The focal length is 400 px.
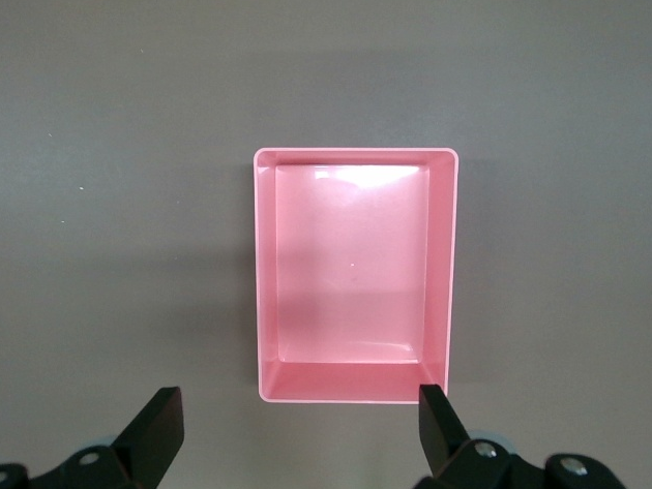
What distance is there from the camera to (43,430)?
638 millimetres

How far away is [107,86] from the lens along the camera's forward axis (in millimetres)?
563

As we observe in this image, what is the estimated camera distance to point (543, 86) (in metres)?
0.545

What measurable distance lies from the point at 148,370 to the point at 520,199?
0.613 m

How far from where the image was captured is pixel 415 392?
52.9cm

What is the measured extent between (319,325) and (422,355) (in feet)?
0.531

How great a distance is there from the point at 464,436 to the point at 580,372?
0.612m

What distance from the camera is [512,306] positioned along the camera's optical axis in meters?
0.587

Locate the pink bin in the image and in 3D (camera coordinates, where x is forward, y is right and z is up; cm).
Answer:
(265,275), at (52.8, -8.0, -4.1)

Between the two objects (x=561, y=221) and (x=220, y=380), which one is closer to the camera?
(x=561, y=221)

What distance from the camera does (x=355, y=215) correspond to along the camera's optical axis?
22.69 inches

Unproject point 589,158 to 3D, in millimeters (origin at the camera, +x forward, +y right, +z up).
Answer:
(556, 369, 120)

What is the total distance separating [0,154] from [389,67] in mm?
573

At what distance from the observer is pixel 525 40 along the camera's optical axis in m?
0.538

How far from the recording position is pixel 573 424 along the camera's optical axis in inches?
23.99

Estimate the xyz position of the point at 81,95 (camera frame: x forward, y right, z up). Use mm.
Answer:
(566, -348, 212)
